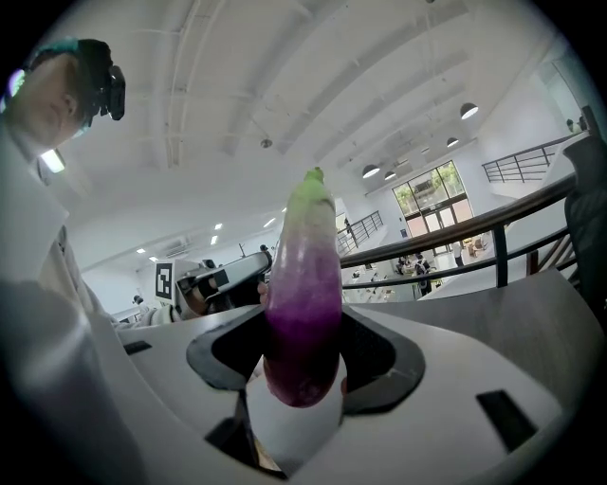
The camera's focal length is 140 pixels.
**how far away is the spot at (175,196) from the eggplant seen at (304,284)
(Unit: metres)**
2.891 m.

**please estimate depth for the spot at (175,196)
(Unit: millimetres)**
1872 mm.

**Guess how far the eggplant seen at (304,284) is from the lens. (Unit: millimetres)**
81 mm.

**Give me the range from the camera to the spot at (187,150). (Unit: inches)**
74.4 in.

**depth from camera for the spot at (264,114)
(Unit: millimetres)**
2201 mm.

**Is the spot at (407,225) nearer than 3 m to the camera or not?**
No.

